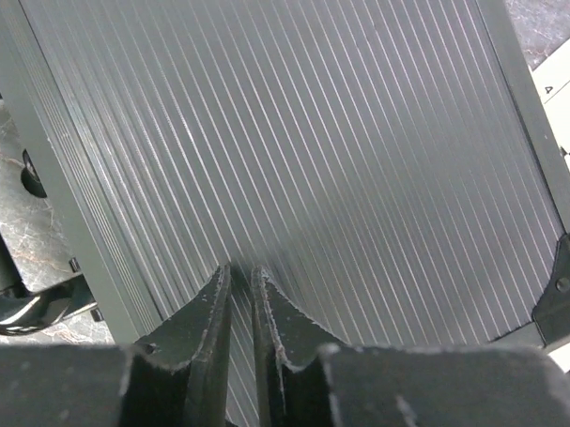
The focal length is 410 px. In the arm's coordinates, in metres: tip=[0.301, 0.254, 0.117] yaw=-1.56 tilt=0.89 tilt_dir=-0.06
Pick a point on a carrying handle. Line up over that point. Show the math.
Carrying handle: pixel (10, 310)
Where the gripper would land: (239, 271)
Offset right in the image ≈ -0.097 m
Offset up in the image ≈ -0.019 m
Image right, in the arm's axes = (cos(yaw), sin(yaw)) = (cos(-1.56), sin(-1.56)) = (0.011, -1.000)
Image up, in the arm's axes = (-sin(yaw), cos(yaw)) = (1.000, 0.011)
Move = offset right × image right + offset up × image up = -0.097 × (0.011, -1.000) + (-0.019) × (1.000, 0.011) = (-0.020, 0.097) m
New position = tip + move = (0.301, 0.254) + (-0.020, 0.097) = (0.281, 0.351) m
Distance to move = √((-0.020)² + 0.097²) = 0.099 m
Lined up already (within 0.02 m)? 0.099 ≥ 0.02, so no
